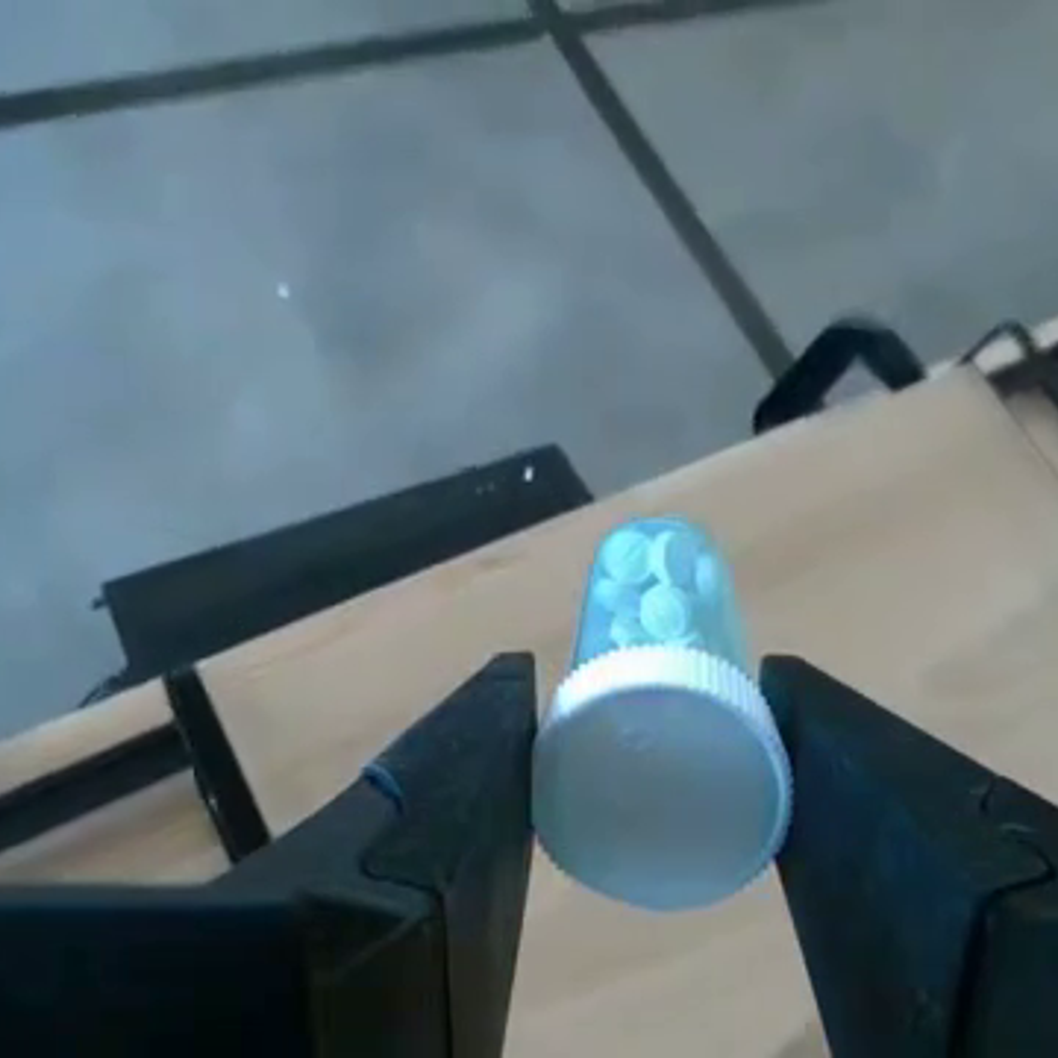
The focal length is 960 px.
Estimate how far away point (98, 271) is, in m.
1.45
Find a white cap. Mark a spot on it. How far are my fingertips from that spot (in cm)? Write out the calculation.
Where the fingertips would meet: pixel (664, 703), depth: about 11.0 cm
White cap: pixel (659, 765), depth: about 8.9 cm
Ahead = object depth - fingertip depth = 8.9 - 11.0 = -2.1 cm
Right of the fingertips: about -0.2 cm
Down from the fingertips: about 0.2 cm
Straight-line distance = sqrt(ahead^2 + right^2 + down^2) = sqrt((-2.1)^2 + (-0.2)^2 + 0.2^2) = 2.1 cm
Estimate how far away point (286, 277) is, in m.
1.54
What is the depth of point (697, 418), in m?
1.62
